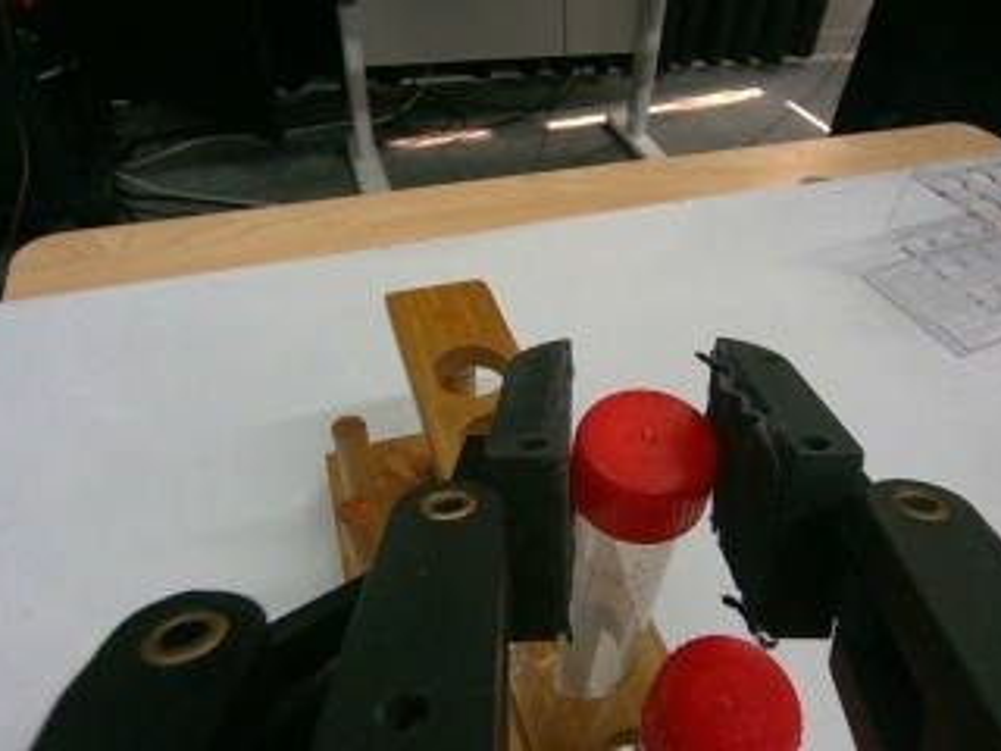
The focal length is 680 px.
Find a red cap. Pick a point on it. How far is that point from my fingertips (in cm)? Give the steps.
Where the fingertips would meet: pixel (636, 421), depth: about 11.4 cm
Red cap: pixel (645, 439), depth: about 9.4 cm
Forward = object depth - fingertip depth = 9.4 - 11.4 = -2.0 cm
Right of the fingertips: about 0.0 cm
Down from the fingertips: about 0.1 cm
Distance = sqrt(forward^2 + right^2 + down^2) = sqrt((-2.0)^2 + 0.0^2 + 0.1^2) = 2.0 cm
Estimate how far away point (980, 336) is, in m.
0.378
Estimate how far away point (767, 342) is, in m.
0.364
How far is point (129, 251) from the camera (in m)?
0.403
